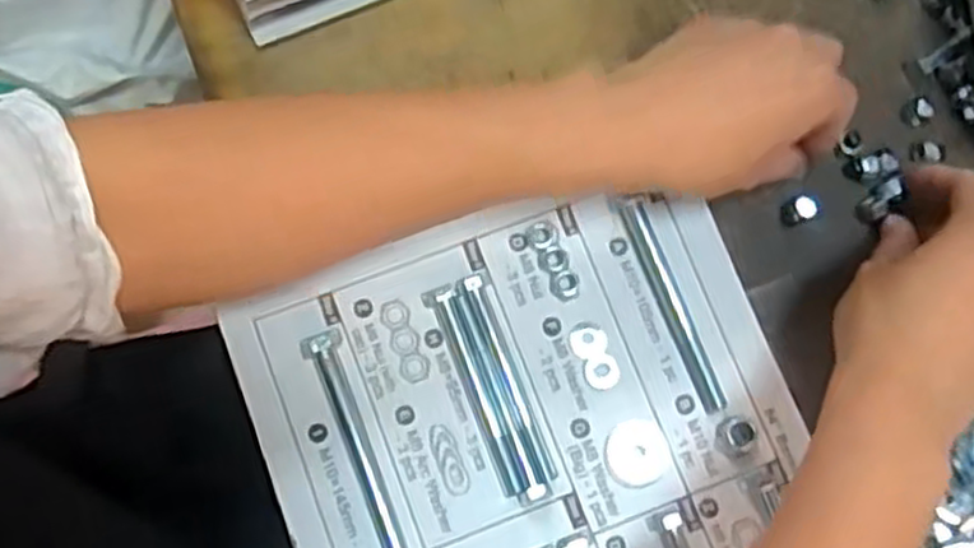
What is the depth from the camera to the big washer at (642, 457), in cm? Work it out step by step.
Opposite edges: (638, 419), (638, 487)
True size across the view ≈ 3.2 cm
Size in the image = 487 − 419 = 68 px
Focal length ≈ 920 px
Distance from the camera = focal length × true size / size in the image = 920 × 3.2 / 68 = 43.3 cm
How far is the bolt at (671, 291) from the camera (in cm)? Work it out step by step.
Opposite edges: (627, 197), (715, 411)
True size across the view ≈ 11.1 cm
Size in the image = √((715 − 627)² + (411 − 197)²) = 231 px
Distance from the camera = focal length × true size / size in the image = 920 × 11.1 / 231 = 44.2 cm
